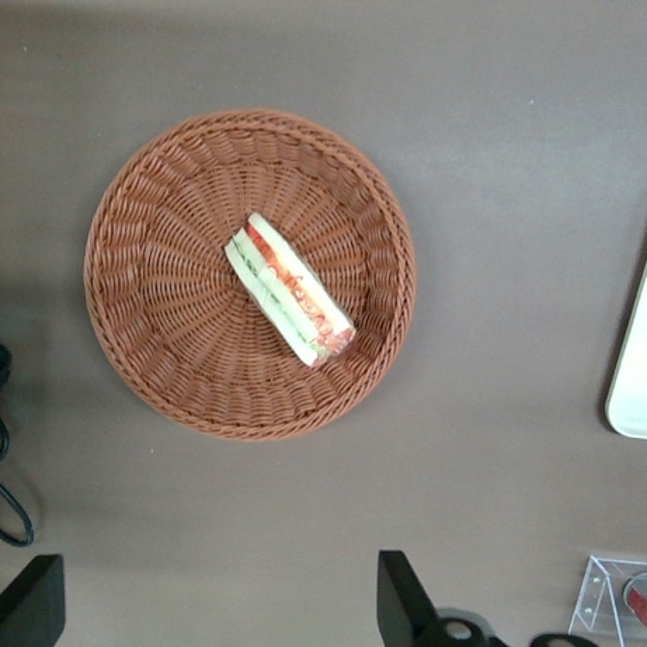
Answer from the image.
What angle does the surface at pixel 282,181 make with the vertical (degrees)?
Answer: 86 degrees
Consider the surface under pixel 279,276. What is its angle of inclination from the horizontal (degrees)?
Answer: 40 degrees
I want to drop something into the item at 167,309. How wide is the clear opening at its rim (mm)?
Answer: 272 mm
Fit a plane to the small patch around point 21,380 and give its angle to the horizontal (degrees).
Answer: 0 degrees
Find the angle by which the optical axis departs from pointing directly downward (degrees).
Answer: 12 degrees
